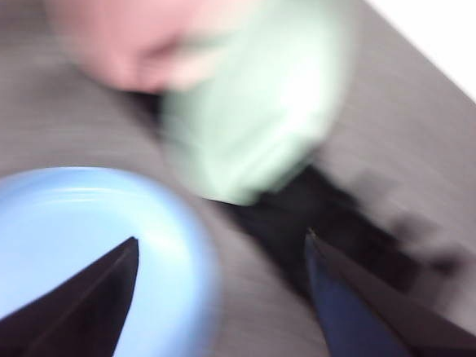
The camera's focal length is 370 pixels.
The forward distance from the fingertips along the tool axis to the blue plate seen at [61, 235] is 5.7 inches.
I need to move sideways to line up with the blue plate seen at [61, 235], and the move is 5.0 inches to the left.
